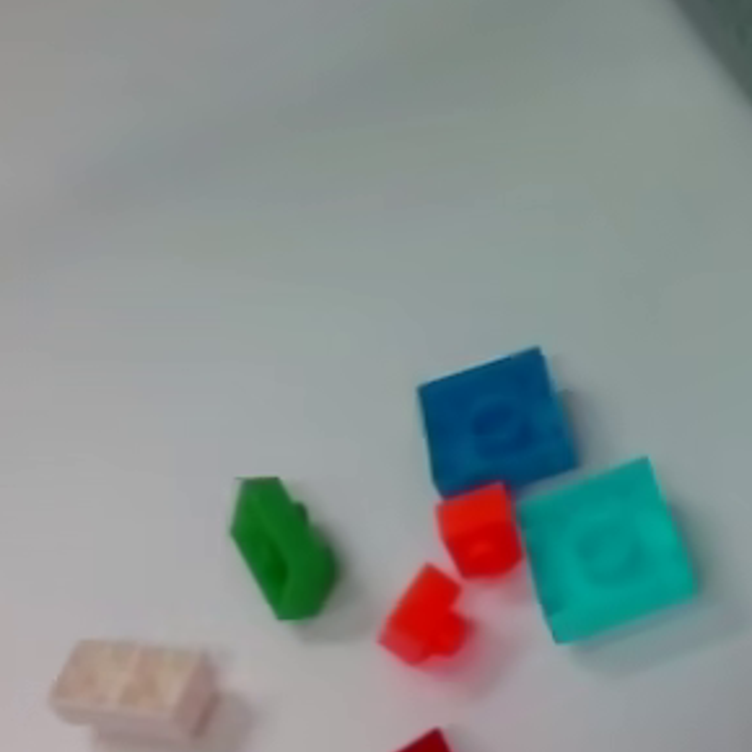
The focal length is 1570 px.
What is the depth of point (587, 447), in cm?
35.8
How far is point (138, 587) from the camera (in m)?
0.365
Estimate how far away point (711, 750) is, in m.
0.296
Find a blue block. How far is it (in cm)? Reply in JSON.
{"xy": [496, 426], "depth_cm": 35.7}
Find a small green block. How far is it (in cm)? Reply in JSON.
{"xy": [273, 530], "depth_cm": 34.2}
